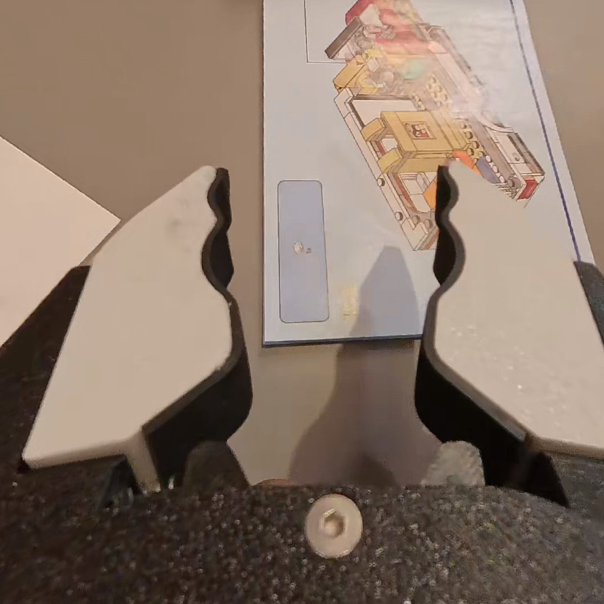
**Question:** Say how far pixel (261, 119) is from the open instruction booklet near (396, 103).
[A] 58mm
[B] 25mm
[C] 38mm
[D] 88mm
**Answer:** A

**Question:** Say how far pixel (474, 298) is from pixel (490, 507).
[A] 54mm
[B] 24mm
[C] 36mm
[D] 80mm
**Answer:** C

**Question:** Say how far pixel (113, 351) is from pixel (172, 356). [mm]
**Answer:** 9mm

